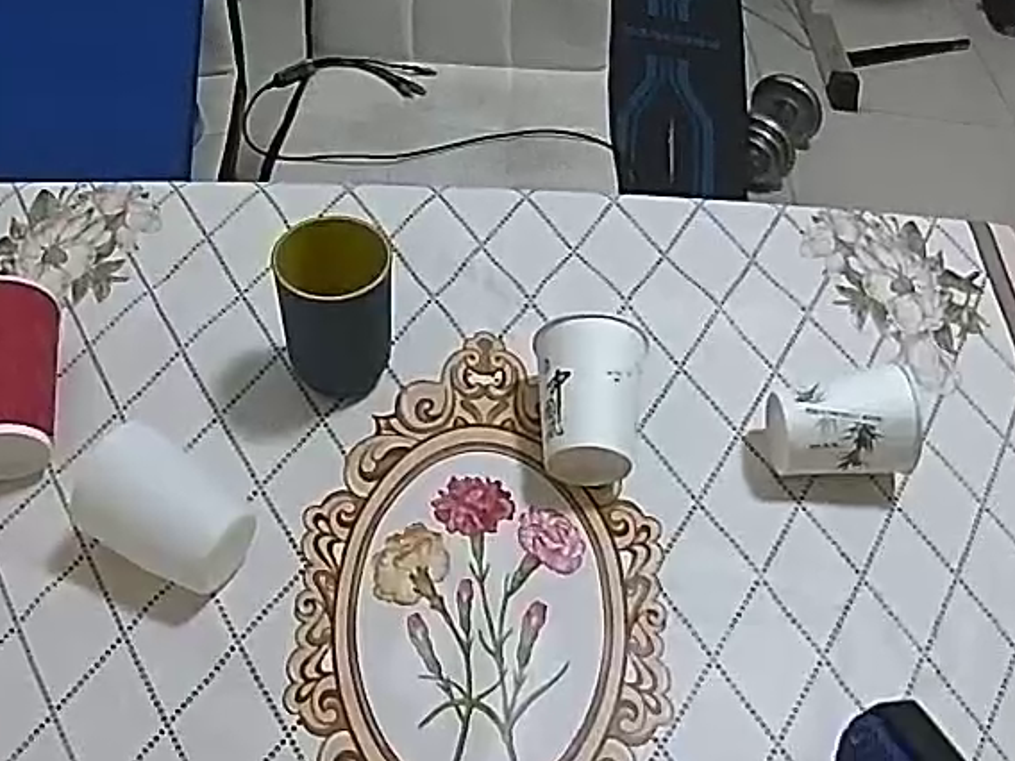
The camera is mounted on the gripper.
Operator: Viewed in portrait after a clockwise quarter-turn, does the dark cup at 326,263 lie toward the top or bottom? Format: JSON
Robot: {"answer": "top"}
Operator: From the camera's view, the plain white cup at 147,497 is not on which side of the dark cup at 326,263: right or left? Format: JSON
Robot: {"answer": "right"}
